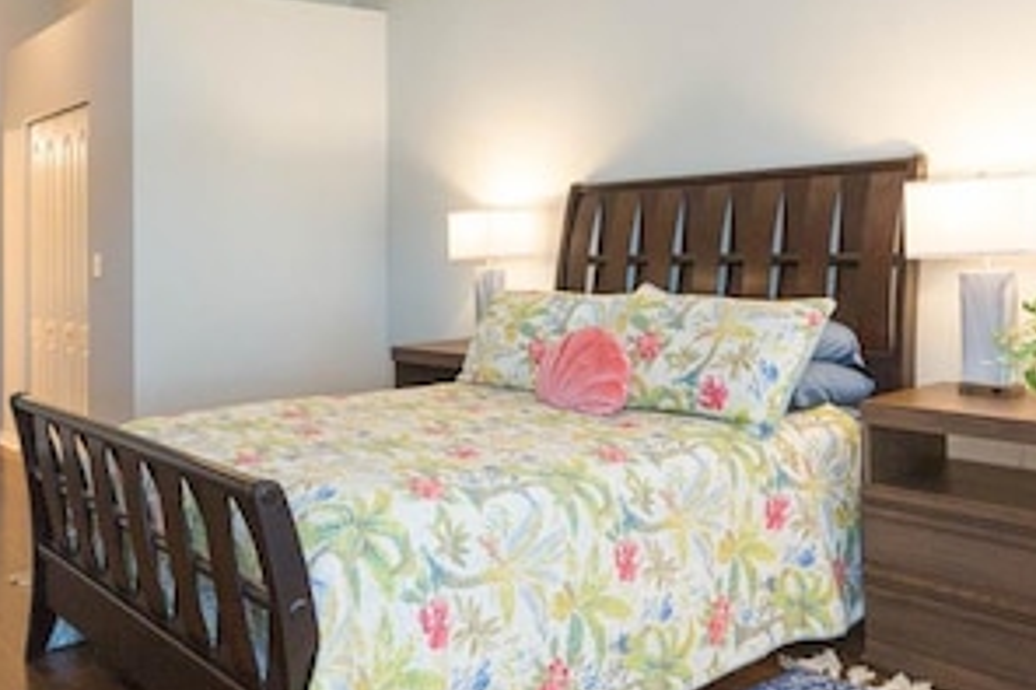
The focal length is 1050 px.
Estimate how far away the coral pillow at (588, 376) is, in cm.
323.0
